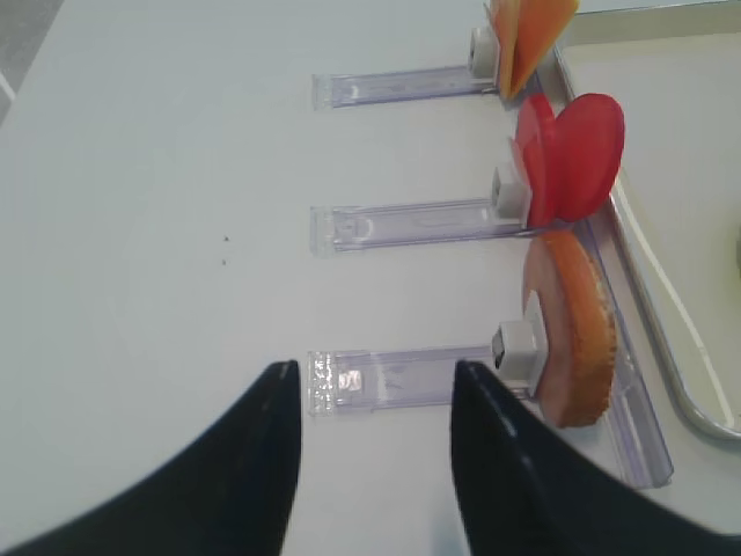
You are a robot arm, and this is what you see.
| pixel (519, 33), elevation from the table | 52 millimetres. |
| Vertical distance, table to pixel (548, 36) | 58 millimetres. |
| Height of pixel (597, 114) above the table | 76 millimetres. |
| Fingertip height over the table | 197 millimetres. |
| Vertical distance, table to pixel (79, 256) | 0 millimetres. |
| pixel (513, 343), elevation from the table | 44 millimetres. |
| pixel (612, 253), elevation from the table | 0 millimetres. |
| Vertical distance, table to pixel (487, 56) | 26 millimetres. |
